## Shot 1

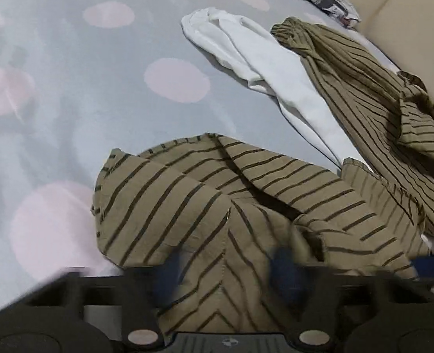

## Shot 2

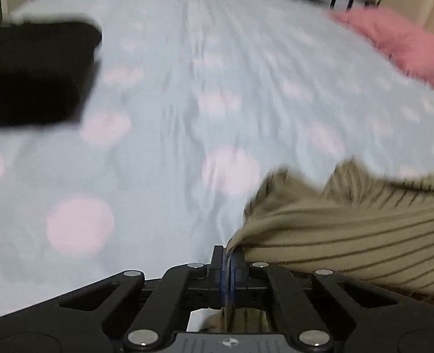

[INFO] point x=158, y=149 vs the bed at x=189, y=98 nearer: point x=158, y=149
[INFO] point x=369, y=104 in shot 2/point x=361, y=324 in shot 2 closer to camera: point x=361, y=324 in shot 2
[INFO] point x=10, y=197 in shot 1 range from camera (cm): 15.6
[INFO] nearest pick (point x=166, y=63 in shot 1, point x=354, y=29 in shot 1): point x=166, y=63 in shot 1
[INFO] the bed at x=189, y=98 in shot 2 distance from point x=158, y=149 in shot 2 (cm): 13.2
